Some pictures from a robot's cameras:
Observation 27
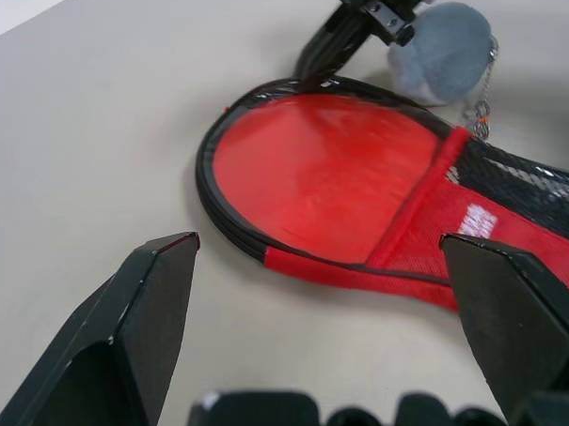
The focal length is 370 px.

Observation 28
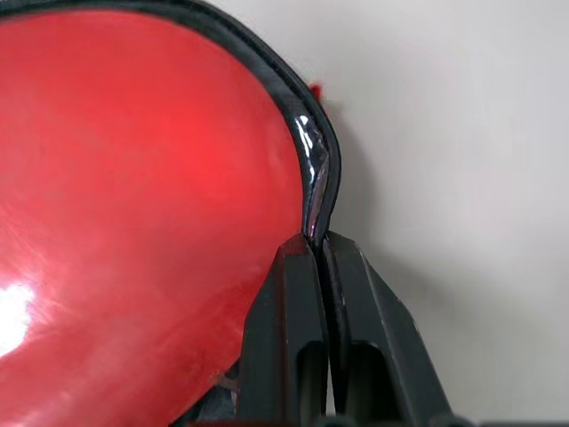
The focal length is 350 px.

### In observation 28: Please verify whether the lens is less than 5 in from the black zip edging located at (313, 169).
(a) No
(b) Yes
(b) Yes

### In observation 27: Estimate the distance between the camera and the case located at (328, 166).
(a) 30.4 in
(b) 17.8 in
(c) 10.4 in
(c) 10.4 in

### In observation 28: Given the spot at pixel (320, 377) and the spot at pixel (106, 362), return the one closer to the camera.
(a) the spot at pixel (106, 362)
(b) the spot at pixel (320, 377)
(b) the spot at pixel (320, 377)

